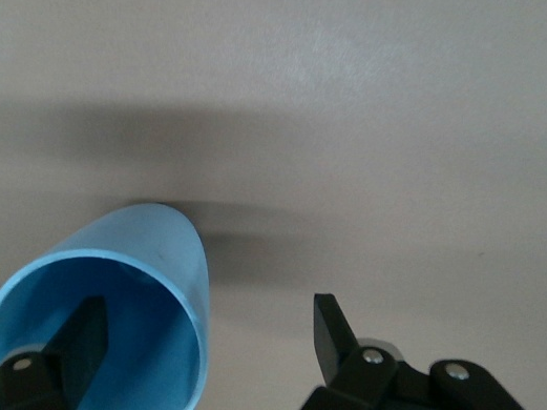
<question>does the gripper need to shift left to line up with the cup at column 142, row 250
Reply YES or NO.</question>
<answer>YES.</answer>
